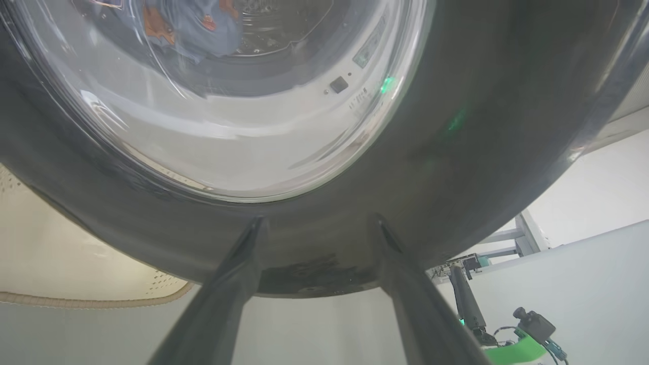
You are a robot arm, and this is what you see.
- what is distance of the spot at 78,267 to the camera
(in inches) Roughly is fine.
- 16 inches
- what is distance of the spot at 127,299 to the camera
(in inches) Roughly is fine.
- 17 inches
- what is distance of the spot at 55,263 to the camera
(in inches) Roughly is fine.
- 15 inches
